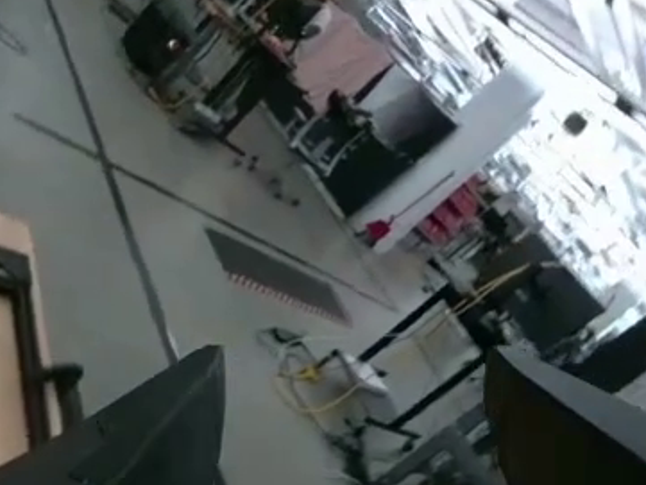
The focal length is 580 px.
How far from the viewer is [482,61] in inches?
208.72

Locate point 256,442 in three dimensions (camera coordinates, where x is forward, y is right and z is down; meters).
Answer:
(2.529, -0.297, 0.897)

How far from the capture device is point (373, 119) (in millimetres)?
5348

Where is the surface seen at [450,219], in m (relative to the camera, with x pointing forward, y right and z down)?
(5.390, 1.166, -0.208)

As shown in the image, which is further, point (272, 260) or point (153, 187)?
point (272, 260)

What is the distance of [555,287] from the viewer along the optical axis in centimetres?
289.2

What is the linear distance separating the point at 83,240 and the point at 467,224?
364.8 centimetres

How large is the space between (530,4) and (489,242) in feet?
6.89

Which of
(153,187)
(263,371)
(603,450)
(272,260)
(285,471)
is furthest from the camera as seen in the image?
(272,260)

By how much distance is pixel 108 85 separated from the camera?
430.4cm

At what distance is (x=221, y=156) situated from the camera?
16.887ft

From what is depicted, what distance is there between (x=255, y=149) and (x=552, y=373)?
17.873ft

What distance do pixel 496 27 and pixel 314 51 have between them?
1618 mm

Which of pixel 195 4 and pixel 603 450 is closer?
pixel 603 450

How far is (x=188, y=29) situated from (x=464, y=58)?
2.44 meters

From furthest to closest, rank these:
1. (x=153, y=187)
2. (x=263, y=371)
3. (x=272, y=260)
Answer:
1. (x=272, y=260)
2. (x=153, y=187)
3. (x=263, y=371)

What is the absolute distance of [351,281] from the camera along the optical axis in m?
5.02

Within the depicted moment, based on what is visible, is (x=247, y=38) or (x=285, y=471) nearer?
(x=285, y=471)

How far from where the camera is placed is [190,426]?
0.280ft

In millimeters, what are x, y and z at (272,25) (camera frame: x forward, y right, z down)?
(4633, -401, -1705)

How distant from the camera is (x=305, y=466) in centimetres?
268.5

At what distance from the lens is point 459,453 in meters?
2.75

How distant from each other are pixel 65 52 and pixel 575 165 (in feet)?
13.97
